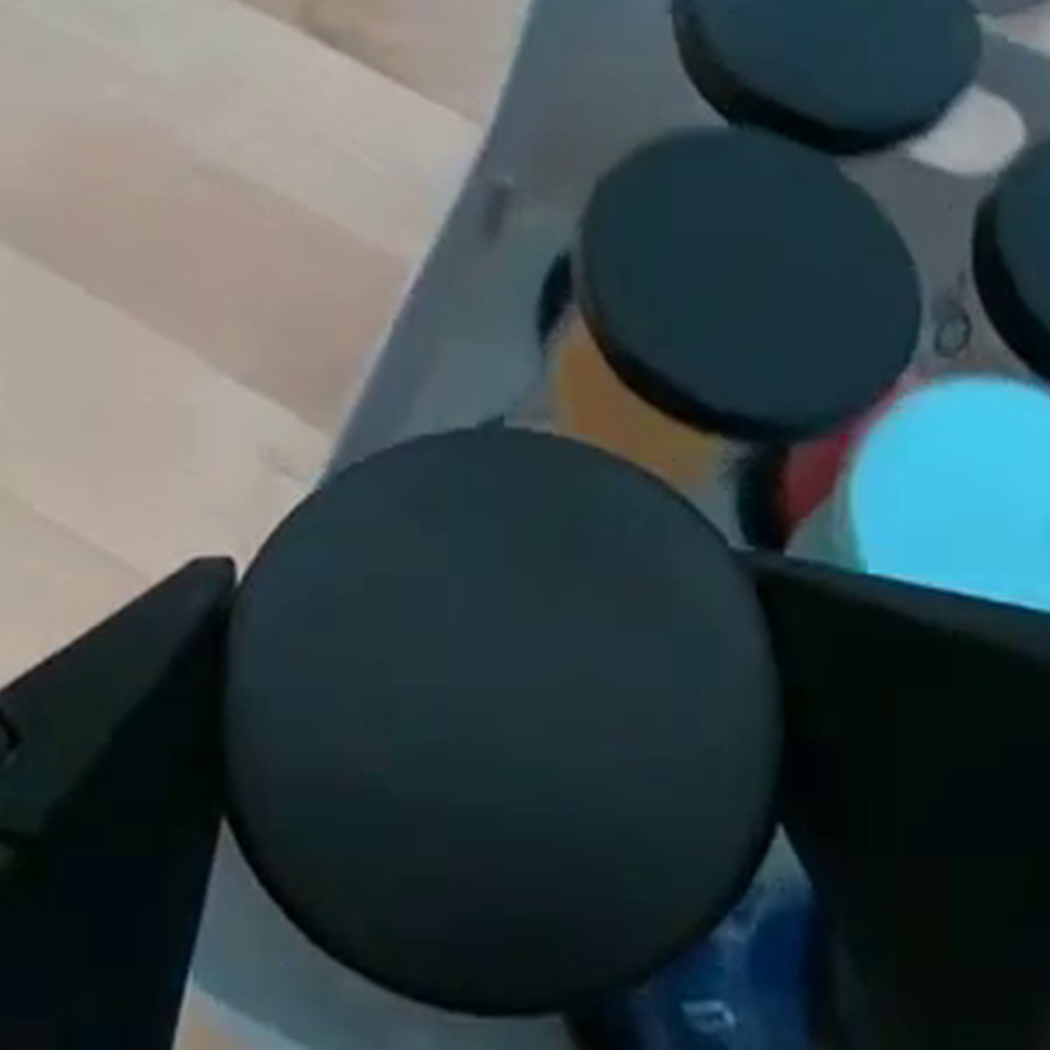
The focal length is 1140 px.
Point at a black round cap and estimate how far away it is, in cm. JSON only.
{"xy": [491, 733], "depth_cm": 8.8}
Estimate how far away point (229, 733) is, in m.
0.089
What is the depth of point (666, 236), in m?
0.149
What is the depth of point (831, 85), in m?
0.164
